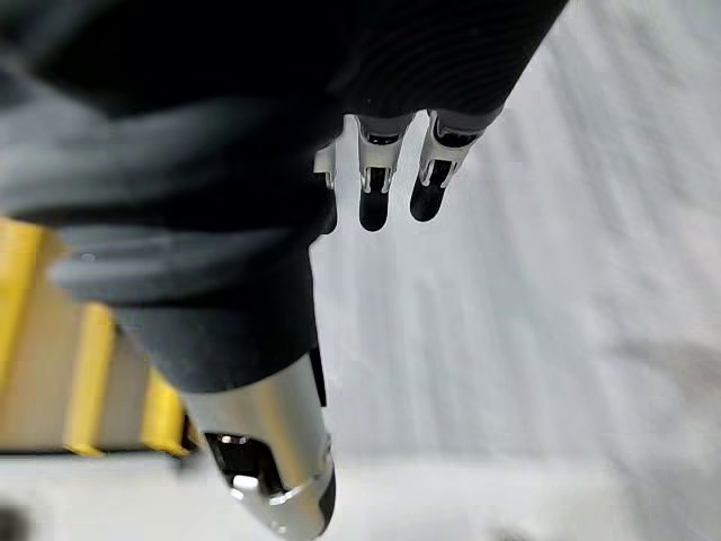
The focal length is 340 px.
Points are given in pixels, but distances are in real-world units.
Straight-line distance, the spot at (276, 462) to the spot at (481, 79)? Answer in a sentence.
distance from the spot at (276, 462) to the spot at (481, 79) is roughly 3.3 inches

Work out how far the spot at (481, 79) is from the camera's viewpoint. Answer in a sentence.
The camera is separated from the spot at (481, 79) by 2.5 inches.

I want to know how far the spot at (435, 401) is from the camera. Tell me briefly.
The camera depth at the spot at (435, 401) is 27.3 inches.

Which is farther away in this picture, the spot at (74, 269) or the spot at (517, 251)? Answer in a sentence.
Checking the spot at (74, 269) against the spot at (517, 251), the farther from the camera turns out to be the spot at (517, 251).

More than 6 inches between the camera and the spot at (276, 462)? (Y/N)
N.

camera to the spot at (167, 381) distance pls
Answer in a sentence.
From the viewpoint of this photo, the spot at (167, 381) is 2.3 inches away.

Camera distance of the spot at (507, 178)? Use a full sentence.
The camera's distance to the spot at (507, 178) comes out to 26.7 inches.

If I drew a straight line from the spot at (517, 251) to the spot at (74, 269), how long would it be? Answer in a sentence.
The spot at (74, 269) lies at a distance from the spot at (517, 251) of about 27.4 inches.

